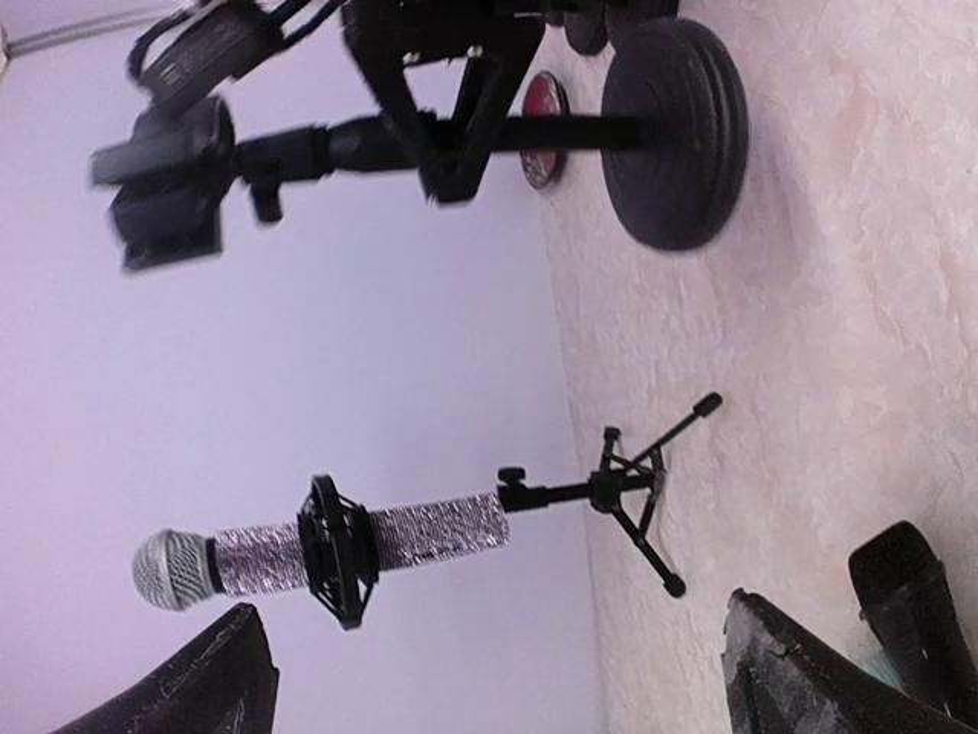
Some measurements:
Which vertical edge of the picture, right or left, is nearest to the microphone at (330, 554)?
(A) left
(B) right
(A)
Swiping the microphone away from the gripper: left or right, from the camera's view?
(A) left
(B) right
(A)
